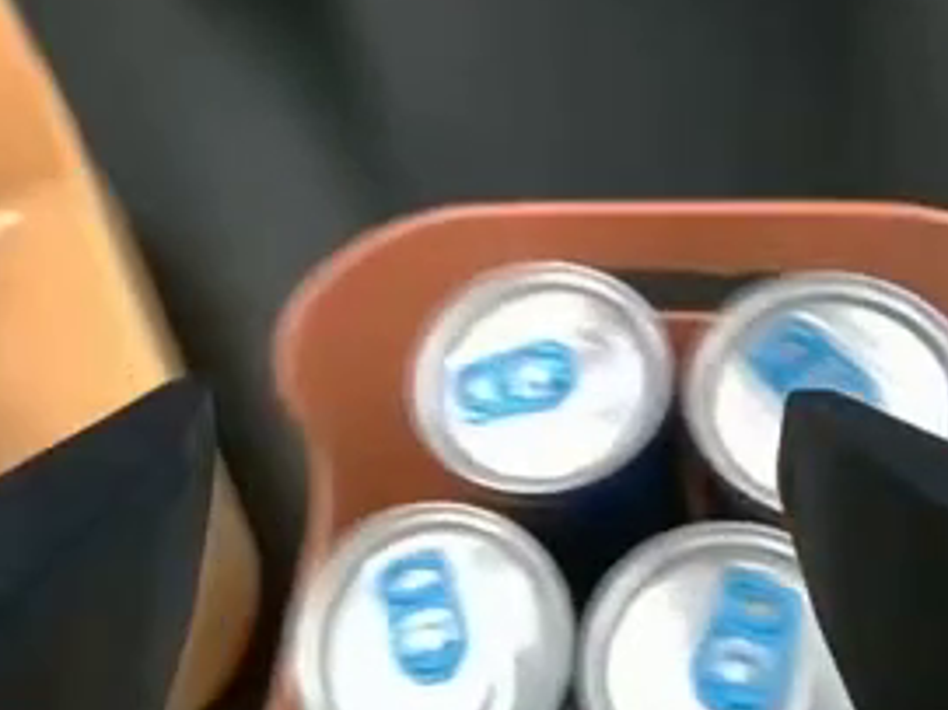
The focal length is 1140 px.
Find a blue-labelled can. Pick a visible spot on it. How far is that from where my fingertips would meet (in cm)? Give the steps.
Where the fingertips would meet: pixel (504, 446), depth ≈ 11.0 cm
Blue-labelled can: pixel (540, 361), depth ≈ 23.1 cm
Ahead = object depth - fingertip depth = 23.1 - 11.0 = 12.1 cm
Right of the fingertips ≈ 1.9 cm
Down from the fingertips ≈ 0.4 cm
Straight-line distance = sqrt(ahead^2 + right^2 + down^2) = sqrt(12.1^2 + 1.9^2 + 0.4^2) = 12.3 cm
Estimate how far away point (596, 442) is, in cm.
21.8
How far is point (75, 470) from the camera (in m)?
0.083
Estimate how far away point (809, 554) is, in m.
0.099
